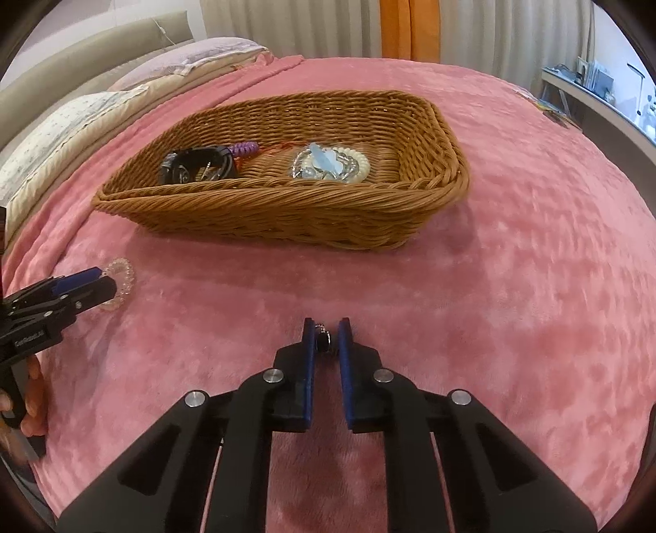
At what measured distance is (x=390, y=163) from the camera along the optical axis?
20.4 cm

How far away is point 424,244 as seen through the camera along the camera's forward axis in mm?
152

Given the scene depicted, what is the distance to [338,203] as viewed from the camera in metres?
0.10

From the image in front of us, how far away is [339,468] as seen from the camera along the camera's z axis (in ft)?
0.27

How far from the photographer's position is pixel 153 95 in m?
0.46

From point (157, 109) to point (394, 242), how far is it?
741mm

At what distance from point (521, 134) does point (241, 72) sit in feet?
3.22

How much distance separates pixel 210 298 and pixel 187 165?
0.11m

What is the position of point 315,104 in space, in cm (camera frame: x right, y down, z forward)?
(-1.3, -16.5, 22.0)

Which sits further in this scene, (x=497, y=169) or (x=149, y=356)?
(x=497, y=169)

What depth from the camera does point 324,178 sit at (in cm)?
16.0

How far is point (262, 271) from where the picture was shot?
0.501ft

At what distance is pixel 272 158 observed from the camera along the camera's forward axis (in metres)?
0.23

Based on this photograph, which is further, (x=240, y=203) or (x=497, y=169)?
(x=497, y=169)

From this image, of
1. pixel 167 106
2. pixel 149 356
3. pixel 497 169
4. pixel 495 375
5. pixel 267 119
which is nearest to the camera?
pixel 495 375

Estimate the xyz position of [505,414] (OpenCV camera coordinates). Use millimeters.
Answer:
(86, 71, 84)

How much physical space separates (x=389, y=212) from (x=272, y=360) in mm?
88
